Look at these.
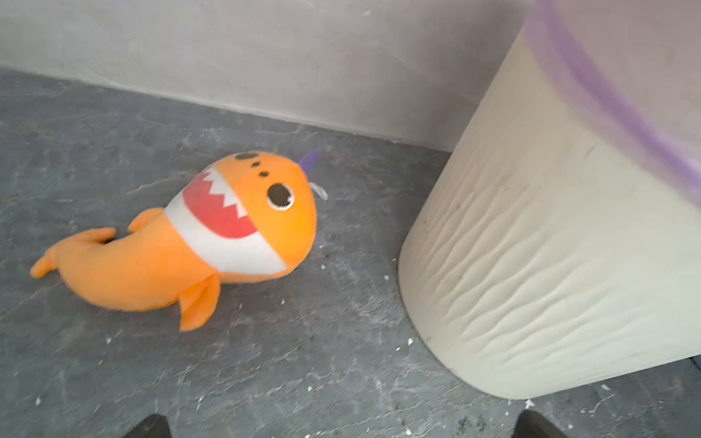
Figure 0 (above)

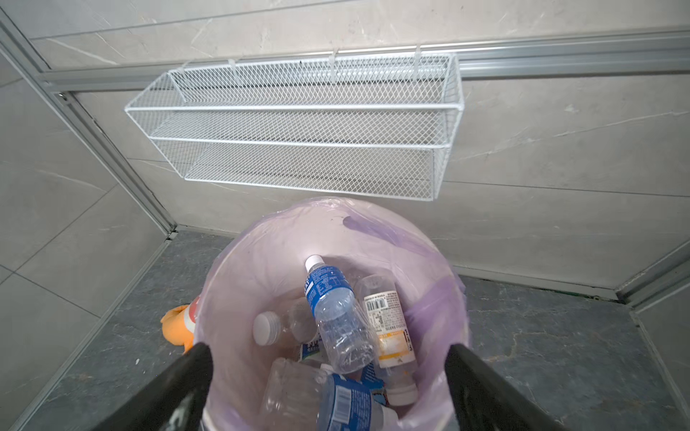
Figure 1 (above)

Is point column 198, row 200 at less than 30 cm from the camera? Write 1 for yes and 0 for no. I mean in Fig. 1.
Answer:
0
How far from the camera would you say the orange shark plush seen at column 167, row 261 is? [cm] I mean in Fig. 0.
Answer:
Around 26.1 cm.
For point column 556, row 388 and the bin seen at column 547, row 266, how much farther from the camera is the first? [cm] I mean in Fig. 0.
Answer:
Estimated 8.3 cm.
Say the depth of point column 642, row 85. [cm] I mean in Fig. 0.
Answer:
Estimated at 15.4 cm.
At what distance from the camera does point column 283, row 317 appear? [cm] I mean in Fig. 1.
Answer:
Point column 283, row 317 sits about 36.6 cm away.
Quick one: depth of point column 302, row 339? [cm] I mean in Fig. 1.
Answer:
That's 37.7 cm.
